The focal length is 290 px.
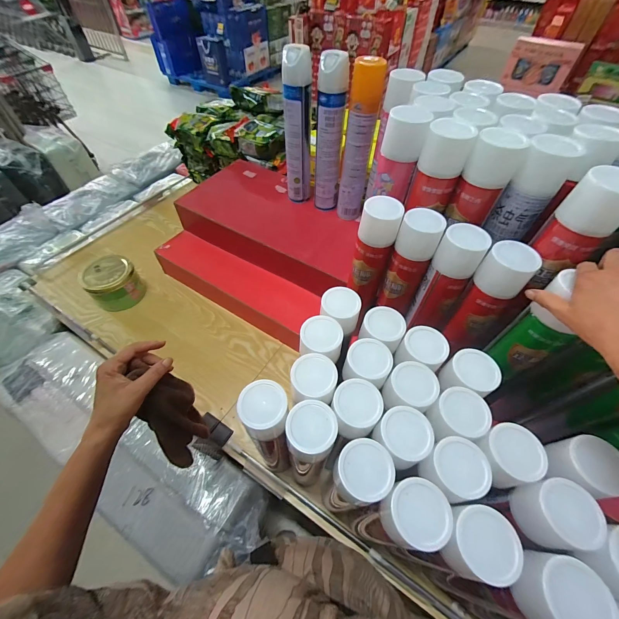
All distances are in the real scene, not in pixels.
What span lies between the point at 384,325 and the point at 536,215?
0.909 ft

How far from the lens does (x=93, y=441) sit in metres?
0.347

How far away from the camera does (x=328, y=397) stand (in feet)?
1.263

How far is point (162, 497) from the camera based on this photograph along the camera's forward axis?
74.8 cm

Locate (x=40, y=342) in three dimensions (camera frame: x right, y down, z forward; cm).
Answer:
(-99.2, 12.2, 107.4)

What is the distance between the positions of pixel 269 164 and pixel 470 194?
0.748 meters

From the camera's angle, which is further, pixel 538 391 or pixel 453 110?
pixel 538 391

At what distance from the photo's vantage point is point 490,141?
391 mm

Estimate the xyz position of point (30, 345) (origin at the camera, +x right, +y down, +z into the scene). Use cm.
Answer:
(-100.5, 13.0, 104.8)

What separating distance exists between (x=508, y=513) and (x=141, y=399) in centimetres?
47.8

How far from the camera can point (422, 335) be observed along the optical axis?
1.420ft

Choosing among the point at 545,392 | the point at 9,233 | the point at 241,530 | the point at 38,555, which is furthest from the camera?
the point at 9,233

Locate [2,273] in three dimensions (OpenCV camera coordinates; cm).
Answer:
(-139.5, -16.3, 132.3)

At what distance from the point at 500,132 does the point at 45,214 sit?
223.8cm

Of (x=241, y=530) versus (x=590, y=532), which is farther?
(x=241, y=530)

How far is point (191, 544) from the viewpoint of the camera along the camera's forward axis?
2.307 feet

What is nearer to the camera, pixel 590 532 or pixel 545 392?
pixel 590 532

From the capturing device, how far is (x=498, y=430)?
35.4 cm

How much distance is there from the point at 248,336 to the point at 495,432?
2.092 feet

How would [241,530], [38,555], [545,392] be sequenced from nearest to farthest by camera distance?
[38,555]
[545,392]
[241,530]

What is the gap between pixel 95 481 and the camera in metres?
0.364

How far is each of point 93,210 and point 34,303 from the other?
0.850m

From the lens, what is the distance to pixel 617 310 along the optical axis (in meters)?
0.293
